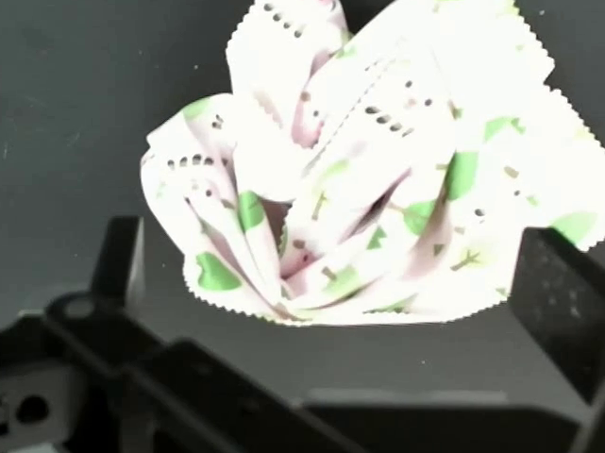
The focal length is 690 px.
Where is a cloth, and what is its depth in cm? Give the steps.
Position in the image: (351, 180)
Endpoints: (184, 254), (537, 40)
Apparent span = √((537 − 184)² + (254 − 40)²) = 413 px
Physical span ≈ 13.8 cm
Depth = focal length × physical span ÷ apparent span = 690 × 13.8 ÷ 413 = 23.1 cm
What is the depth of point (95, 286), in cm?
12.7
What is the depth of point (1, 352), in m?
0.111
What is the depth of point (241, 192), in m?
0.236
